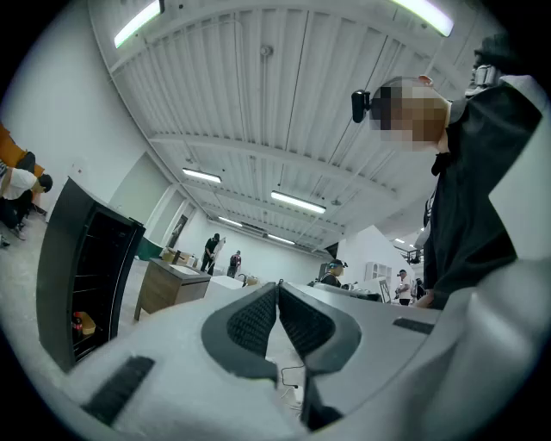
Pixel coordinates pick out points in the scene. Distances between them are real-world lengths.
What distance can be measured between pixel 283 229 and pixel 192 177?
3.700m

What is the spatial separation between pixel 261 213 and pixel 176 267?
3215 mm

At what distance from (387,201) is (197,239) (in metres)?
6.150

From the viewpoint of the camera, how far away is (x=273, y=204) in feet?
11.963

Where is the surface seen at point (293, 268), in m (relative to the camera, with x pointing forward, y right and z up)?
(4.996, 0.747, -1.946)

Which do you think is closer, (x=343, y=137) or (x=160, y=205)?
(x=343, y=137)

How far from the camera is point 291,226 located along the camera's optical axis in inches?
176.22

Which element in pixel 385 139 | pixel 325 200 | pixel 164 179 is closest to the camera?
pixel 385 139

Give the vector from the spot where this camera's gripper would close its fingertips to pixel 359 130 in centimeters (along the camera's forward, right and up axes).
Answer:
(113.0, 102.9, 114.5)

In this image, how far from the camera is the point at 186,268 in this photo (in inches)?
57.43

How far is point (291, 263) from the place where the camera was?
504.3cm

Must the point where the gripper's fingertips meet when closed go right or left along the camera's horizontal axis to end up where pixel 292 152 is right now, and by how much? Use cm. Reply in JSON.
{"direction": "right", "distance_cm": 27.2}

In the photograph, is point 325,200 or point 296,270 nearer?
point 325,200

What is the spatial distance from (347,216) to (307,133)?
224.1 cm

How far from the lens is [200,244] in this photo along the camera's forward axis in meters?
4.850

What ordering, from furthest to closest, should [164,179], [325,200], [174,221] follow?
[174,221], [164,179], [325,200]

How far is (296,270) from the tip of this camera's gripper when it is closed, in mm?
5326

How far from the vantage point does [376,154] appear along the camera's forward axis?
1.409 metres

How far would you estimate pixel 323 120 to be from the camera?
4.274 ft

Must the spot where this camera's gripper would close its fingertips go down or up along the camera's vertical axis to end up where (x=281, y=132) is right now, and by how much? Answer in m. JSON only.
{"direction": "up", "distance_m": 1.293}

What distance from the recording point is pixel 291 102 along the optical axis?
3.985ft

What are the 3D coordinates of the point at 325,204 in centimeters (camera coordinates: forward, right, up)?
(286.1, 117.9, 34.9)

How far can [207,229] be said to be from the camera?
5103 mm

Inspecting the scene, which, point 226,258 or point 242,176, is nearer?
point 242,176

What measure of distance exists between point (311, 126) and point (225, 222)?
15.907 feet

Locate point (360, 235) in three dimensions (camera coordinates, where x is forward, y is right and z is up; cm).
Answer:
(372.2, 275.0, -50.9)

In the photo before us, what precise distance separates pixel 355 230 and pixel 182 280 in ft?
12.905
